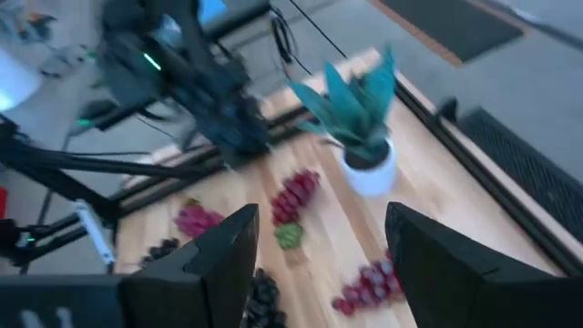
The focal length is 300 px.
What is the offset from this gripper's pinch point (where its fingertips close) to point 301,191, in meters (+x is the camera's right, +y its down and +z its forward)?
(0.000, 0.029, 0.444)

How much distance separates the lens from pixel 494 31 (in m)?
1.883

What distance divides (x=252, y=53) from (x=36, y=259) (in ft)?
7.106

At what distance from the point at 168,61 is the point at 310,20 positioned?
2604 millimetres

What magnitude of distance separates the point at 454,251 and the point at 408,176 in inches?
19.93

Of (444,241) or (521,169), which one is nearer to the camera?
(444,241)

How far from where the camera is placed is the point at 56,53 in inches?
156.17

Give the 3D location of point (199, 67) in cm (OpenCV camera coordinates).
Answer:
(-13.6, -13.9, 41.6)

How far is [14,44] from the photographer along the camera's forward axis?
3.684 meters

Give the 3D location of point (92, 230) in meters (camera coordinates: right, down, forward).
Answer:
(-0.444, 0.142, 0.639)

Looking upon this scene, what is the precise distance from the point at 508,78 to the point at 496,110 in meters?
0.259

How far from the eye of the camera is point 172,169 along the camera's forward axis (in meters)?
0.674

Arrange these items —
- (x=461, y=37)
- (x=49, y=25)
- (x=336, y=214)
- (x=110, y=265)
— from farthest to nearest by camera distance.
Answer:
(x=49, y=25) → (x=461, y=37) → (x=110, y=265) → (x=336, y=214)

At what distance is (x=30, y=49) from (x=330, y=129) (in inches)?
200.00

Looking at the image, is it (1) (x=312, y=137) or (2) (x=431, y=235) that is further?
(1) (x=312, y=137)

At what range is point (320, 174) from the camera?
0.611 meters

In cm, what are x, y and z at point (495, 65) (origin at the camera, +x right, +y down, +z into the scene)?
(117.6, -59.5, 171.9)

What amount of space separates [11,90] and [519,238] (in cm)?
498.1

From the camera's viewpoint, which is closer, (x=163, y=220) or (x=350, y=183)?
(x=350, y=183)

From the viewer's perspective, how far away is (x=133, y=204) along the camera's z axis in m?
0.718

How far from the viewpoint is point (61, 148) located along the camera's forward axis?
2739 millimetres

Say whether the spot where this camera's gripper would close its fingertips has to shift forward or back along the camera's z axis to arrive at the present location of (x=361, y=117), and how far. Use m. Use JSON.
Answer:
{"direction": "forward", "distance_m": 0.350}

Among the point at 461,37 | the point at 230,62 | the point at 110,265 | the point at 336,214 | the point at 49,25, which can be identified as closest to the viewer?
the point at 230,62

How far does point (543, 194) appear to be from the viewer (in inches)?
27.15

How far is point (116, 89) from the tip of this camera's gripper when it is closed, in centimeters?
34.7

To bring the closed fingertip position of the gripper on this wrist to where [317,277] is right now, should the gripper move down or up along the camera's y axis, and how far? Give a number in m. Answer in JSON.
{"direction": "down", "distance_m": 0.166}

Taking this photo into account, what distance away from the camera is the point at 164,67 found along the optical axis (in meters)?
0.383
